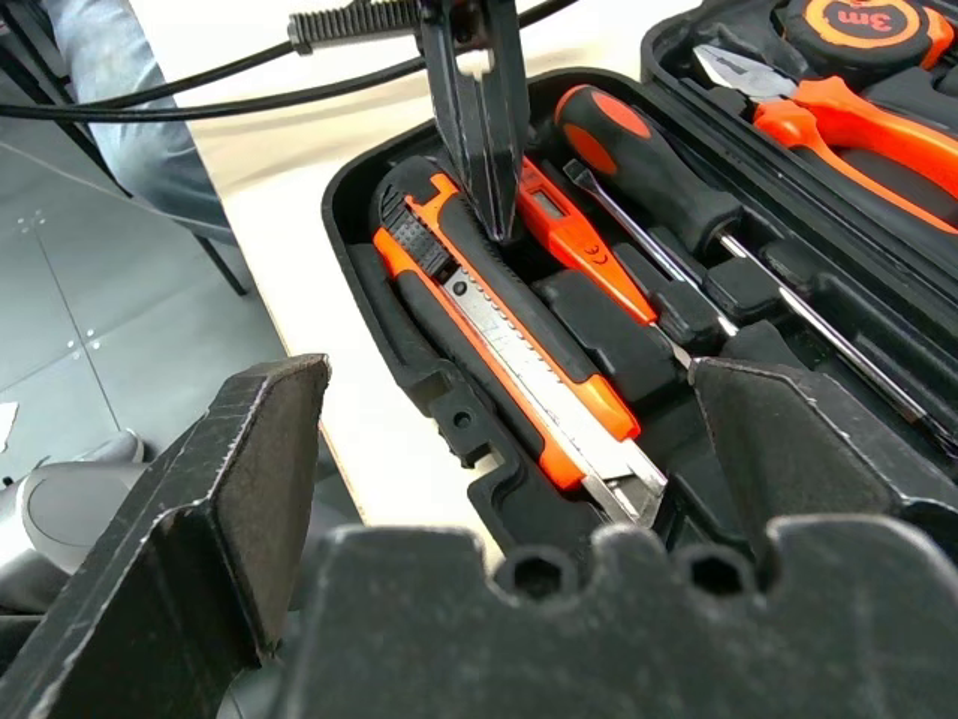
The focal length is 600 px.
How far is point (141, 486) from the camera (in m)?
0.06
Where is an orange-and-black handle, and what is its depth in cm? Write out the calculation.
Location: (606, 134)
Opposite edges: (621, 191), (665, 141)
Size in the image = sqrt((665 - 621)^2 + (191 - 141)^2) = 67 px
True size ≈ 2.4 cm
Depth = focal length * true size / size in the image = 600 * 2.4 / 67 = 21.5 cm
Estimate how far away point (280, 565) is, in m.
0.07
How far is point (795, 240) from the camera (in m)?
0.20
